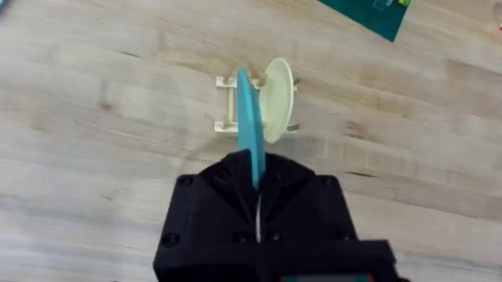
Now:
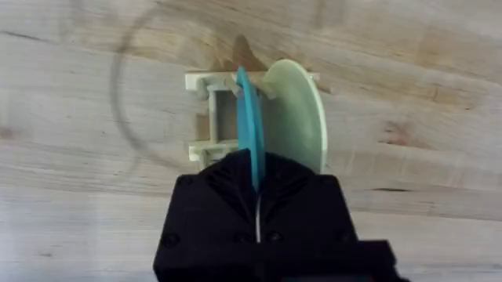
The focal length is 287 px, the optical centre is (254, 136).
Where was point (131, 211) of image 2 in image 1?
[171, 169]
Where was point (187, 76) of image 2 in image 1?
[217, 77]
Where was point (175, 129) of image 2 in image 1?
[206, 114]
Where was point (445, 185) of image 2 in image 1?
[402, 175]
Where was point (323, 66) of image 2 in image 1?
[300, 81]
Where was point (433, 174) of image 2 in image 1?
[390, 164]
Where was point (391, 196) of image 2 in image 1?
[361, 180]
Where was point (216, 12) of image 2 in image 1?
[235, 48]
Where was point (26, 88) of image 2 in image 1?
[125, 82]
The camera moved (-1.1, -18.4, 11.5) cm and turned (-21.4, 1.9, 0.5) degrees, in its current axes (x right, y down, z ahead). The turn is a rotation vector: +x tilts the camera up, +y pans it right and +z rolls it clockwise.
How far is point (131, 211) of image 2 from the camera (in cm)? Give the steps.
In image 1: (171, 169)
Lens distortion: small
With the camera's turn undone = (171, 169) rotated by (21.4, -1.9, -0.5) degrees = (158, 61)
Parallax in y = 61 - 211 = -150 px
Pixels from centre = 61 - 136 = -75 px
Depth = (focal length · move down - pixels from centre · move ahead) / parallax = (287 · (-18.4) - (-75) · 11.5) / (-150) = (-5280.8 - (-862.5)) / (-150) = -4418.3 / (-150) = 29.5 cm
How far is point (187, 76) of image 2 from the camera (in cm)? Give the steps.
In image 1: (217, 77)
Lens distortion: small
With the camera's turn undone = (217, 77) rotated by (21.4, -1.9, -0.5) degrees = (199, -51)
Parallax in y = -51 - 76 = -127 px
Pixels from centre = -51 - 136 = -187 px
Depth = (focal length · move down - pixels from centre · move ahead) / parallax = (287 · (-18.4) - (-187) · 11.5) / (-127) = (-5280.8 - (-2150.5)) / (-127) = -3130.3 / (-127) = 24.6 cm
